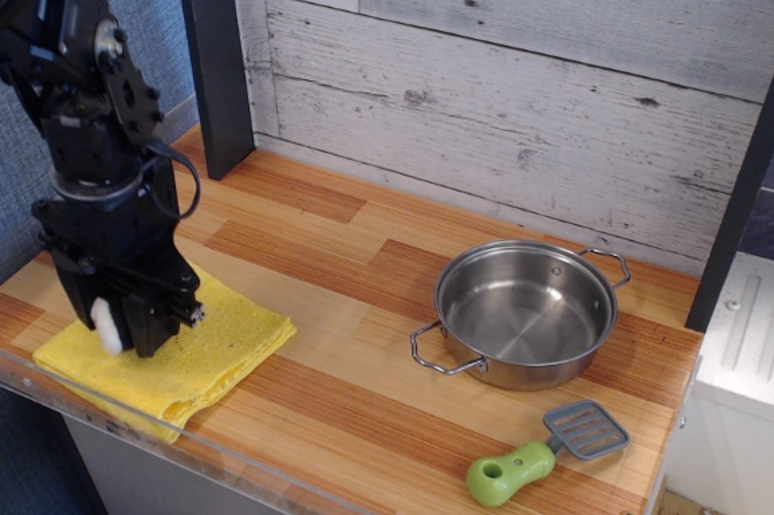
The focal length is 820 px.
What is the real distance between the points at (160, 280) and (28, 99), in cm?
9.8
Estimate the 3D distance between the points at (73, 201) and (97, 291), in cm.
9.2
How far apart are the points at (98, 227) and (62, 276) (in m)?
0.060
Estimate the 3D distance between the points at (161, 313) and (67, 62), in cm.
15.1
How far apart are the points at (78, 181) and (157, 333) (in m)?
0.090
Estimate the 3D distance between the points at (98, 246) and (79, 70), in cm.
11.1
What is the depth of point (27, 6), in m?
0.245
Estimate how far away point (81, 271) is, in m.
0.421
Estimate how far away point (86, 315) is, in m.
0.444
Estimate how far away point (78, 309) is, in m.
0.442
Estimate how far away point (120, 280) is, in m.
0.417
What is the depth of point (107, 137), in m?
0.345
